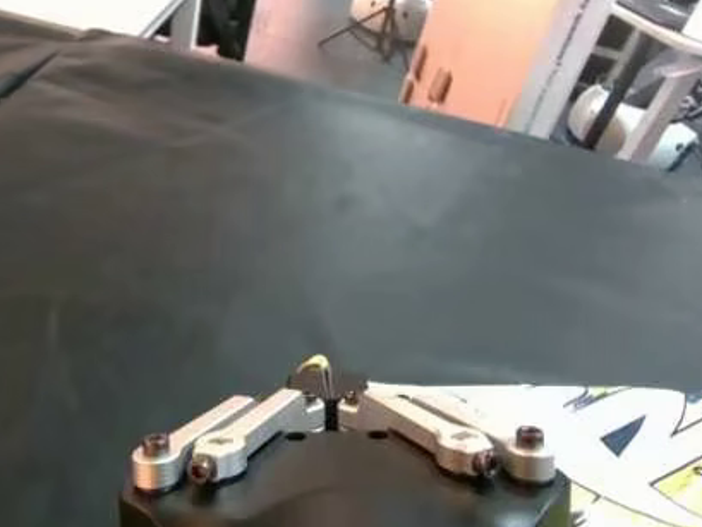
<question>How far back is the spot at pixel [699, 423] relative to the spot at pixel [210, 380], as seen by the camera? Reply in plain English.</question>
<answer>Behind the spot at pixel [210, 380], at a greater camera distance, sits the spot at pixel [699, 423], by 4.4 centimetres.</answer>
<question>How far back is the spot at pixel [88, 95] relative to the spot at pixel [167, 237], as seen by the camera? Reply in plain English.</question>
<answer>Behind the spot at pixel [167, 237], at a greater camera distance, sits the spot at pixel [88, 95], by 9.1 centimetres.</answer>
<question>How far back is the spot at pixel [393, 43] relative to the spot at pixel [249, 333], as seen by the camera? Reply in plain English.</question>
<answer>Behind the spot at pixel [249, 333], at a greater camera distance, sits the spot at pixel [393, 43], by 322.9 centimetres.</answer>
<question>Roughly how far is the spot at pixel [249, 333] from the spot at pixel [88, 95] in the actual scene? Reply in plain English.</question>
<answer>Between the spot at pixel [249, 333] and the spot at pixel [88, 95], the distance is 24.2 centimetres.</answer>
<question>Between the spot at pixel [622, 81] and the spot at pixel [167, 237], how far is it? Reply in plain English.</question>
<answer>The spot at pixel [167, 237] and the spot at pixel [622, 81] are 237.5 centimetres apart.</answer>
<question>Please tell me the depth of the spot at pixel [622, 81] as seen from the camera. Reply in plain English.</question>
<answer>In this image, the depth of the spot at pixel [622, 81] is roughly 225.5 centimetres.</answer>
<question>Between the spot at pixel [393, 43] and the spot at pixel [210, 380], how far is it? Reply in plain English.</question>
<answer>The straight-line distance between the spot at pixel [210, 380] and the spot at pixel [393, 43] is 356.1 centimetres.</answer>
